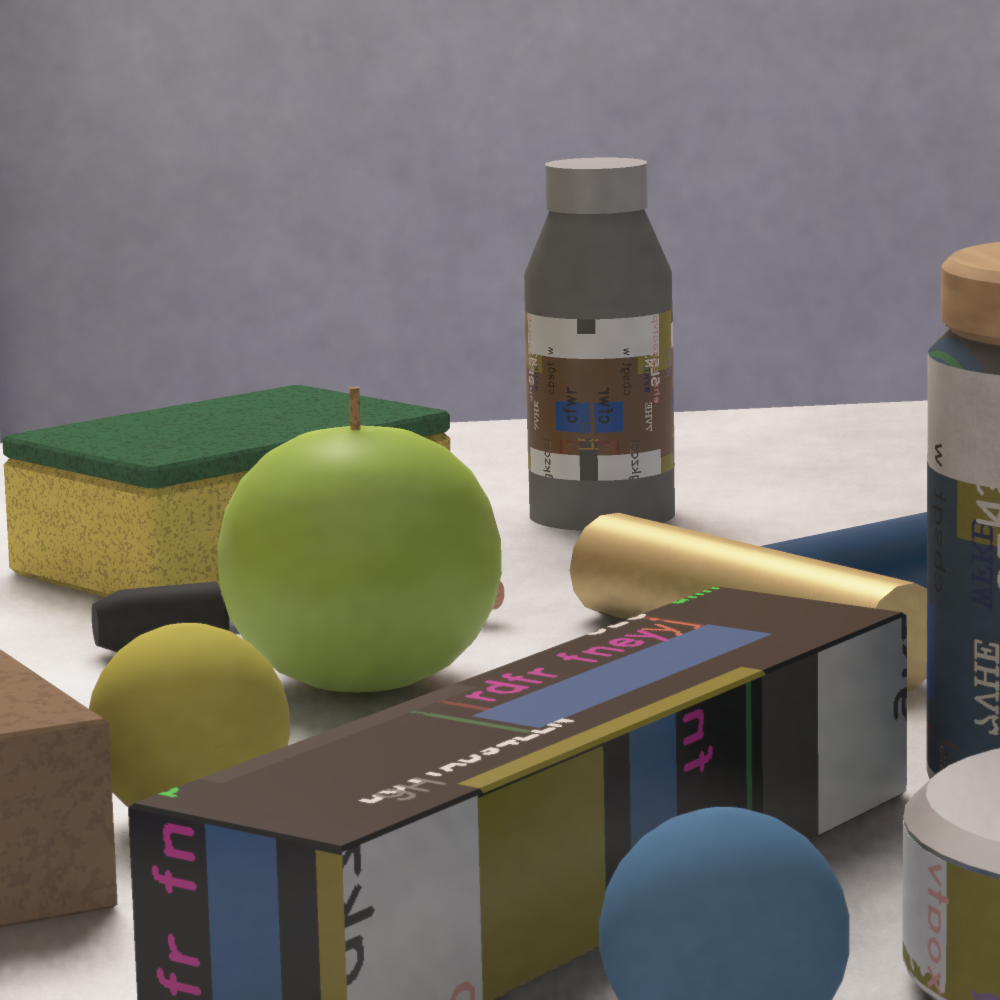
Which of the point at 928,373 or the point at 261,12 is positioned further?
the point at 261,12

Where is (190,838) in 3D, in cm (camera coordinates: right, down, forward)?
(-5.4, 5.9, 58.9)

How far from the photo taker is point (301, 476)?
0.797 meters

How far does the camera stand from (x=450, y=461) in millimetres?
811

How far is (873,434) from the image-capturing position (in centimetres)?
112.7

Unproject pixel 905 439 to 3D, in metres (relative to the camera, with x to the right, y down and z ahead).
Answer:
(0.134, -0.020, 1.117)

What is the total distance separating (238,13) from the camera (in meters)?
2.161

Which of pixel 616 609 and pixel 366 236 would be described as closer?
pixel 616 609

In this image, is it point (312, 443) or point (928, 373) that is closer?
point (928, 373)

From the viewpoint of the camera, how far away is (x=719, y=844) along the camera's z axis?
22.24 inches

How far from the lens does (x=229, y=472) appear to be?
3.003 ft

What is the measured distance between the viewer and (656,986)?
562 mm

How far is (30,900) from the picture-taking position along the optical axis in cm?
65.7

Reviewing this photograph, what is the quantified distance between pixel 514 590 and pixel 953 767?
308mm

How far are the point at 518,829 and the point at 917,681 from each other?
22.3 cm

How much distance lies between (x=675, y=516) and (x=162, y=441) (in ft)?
0.541

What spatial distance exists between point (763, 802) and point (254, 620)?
0.551ft

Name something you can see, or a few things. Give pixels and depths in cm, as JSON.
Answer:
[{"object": "bottle", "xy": [599, 350], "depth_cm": 98.0}]
